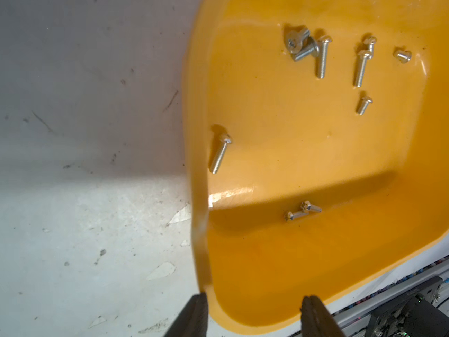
What's the remaining forward stroke to the small silvery screw near [324, 40] (cm)?

10.3

alignment move for the small silvery screw near [324, 40] (cm)?

right: 4.2, up: 9.3

